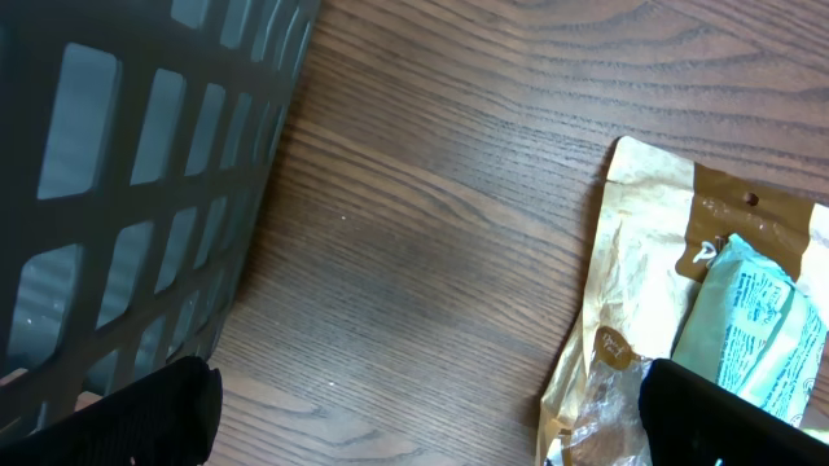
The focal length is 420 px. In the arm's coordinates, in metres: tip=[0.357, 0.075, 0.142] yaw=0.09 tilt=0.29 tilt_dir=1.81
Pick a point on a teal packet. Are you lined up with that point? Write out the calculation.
Teal packet: pixel (753, 338)
Spot straight below the gripper: (426, 249)
Error right in the image ≈ 0.153 m
Error up in the image ≈ -0.030 m
Image right, in the arm's axes = (cos(yaw), sin(yaw)) = (cos(0.09), sin(0.09)) = (0.996, 0.090)
Image up, in the arm's axes = (-sin(yaw), cos(yaw)) = (-0.090, 0.996)
Move = error right · image right + error up · image up = 0.153 · (0.996, 0.090) + (-0.030) · (-0.090, 0.996) = (0.155, -0.016) m
Target = tip + move = (0.357, 0.075) + (0.155, -0.016) = (0.512, 0.059) m
Distance to move = √(0.155² + (-0.016)²) = 0.156 m
Lined up (within 0.02 m)? 0.156 ≥ 0.02, so no
